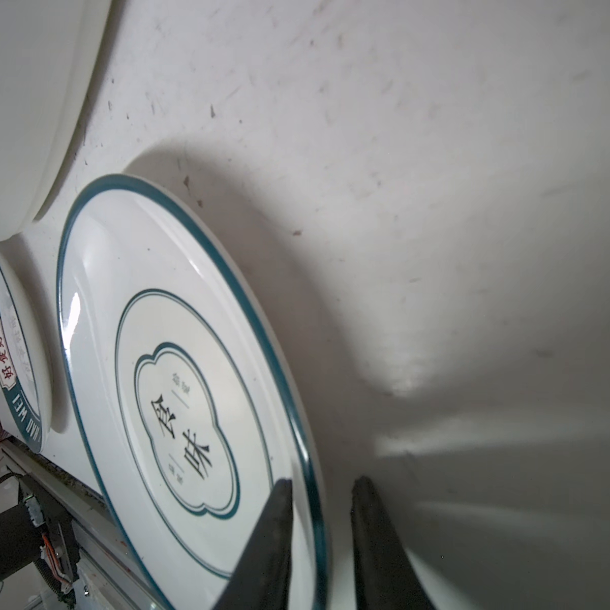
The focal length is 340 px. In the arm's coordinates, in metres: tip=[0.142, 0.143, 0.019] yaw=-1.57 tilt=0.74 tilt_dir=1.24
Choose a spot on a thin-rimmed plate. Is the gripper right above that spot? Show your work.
Thin-rimmed plate: pixel (184, 395)
Where the gripper would land: (318, 496)
Offset right in the picture ≈ -0.070 m
Offset up in the picture ≈ 0.004 m
Picture right, in the arm's axes = (cos(yaw), sin(yaw)) = (cos(-1.57), sin(-1.57)) = (0.001, -1.000)
Picture up, in the arm's axes = (-sin(yaw), cos(yaw)) = (1.000, 0.001)
Move = offset right · picture right + offset up · picture up = -0.070 · (0.001, -1.000) + 0.004 · (1.000, 0.001) = (0.004, 0.070) m
Goal = tip + move = (0.142, 0.143) + (0.004, 0.070) = (0.146, 0.213) m
Distance to move = √(0.004² + 0.070²) = 0.070 m
Lined up (within 0.02 m)? 0.070 ≥ 0.02, so no
